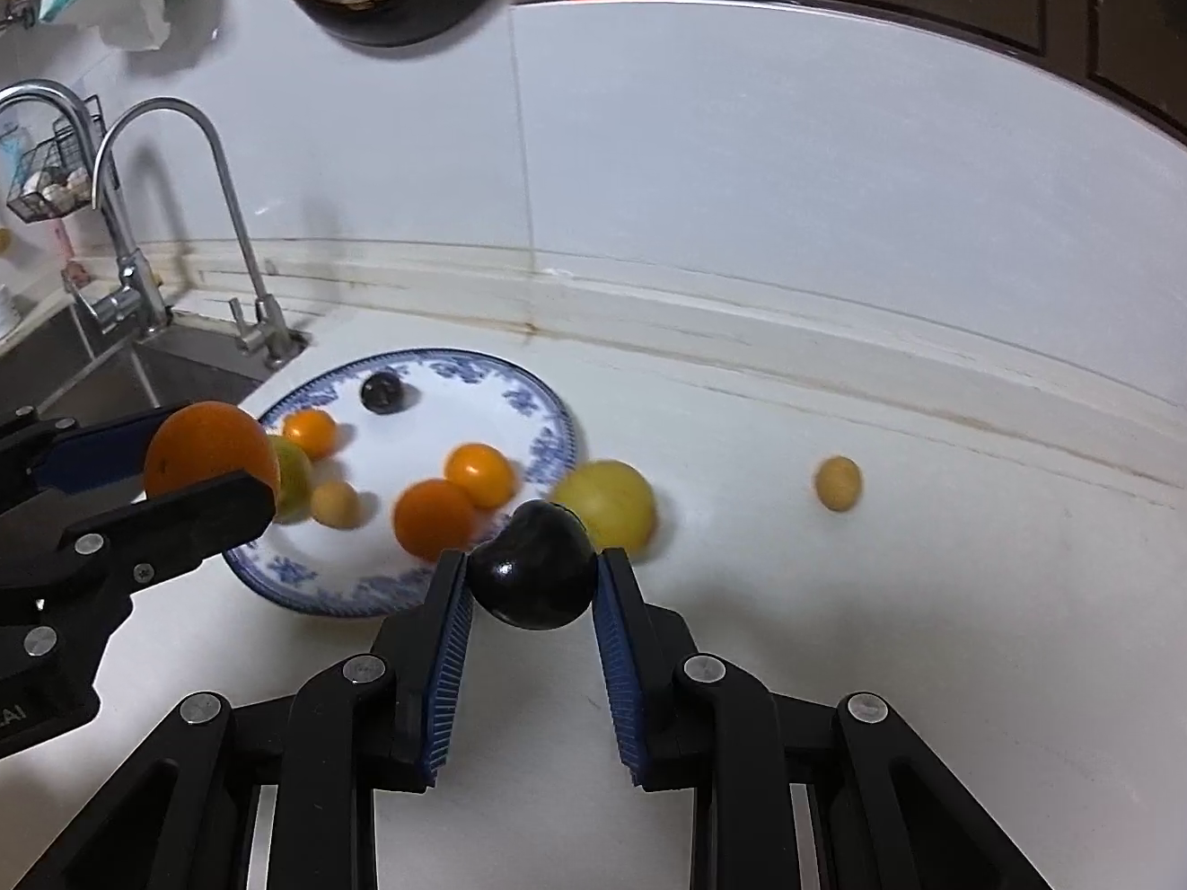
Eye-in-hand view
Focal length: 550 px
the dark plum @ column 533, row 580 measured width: 2.7 cm
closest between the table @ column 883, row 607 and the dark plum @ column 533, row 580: the dark plum
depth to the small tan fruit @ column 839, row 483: 25.5 cm
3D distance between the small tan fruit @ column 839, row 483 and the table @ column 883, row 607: 7.0 cm
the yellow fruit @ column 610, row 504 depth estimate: 23.4 cm
